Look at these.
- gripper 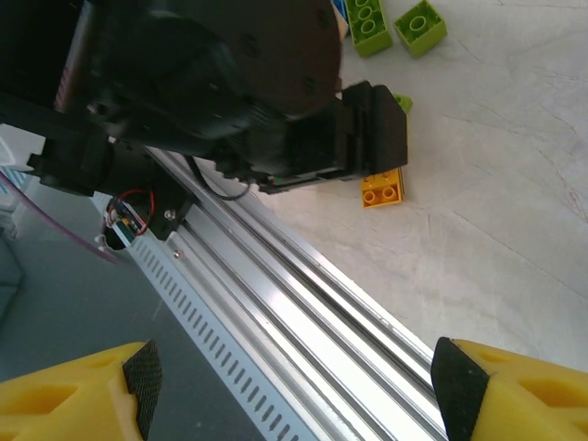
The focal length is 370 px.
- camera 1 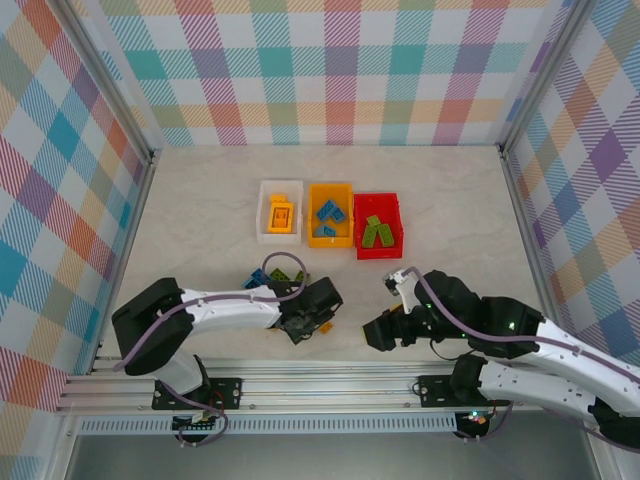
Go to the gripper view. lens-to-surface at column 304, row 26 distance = 0.126 m
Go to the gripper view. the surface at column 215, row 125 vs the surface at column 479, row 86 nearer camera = the surface at column 215, row 125
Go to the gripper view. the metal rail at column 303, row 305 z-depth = 0.332 m
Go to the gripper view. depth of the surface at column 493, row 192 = 0.270 m
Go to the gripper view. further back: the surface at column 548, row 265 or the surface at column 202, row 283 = the surface at column 202, row 283
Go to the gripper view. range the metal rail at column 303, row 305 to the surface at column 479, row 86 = 0.235 m
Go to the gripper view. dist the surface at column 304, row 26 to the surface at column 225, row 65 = 0.035 m
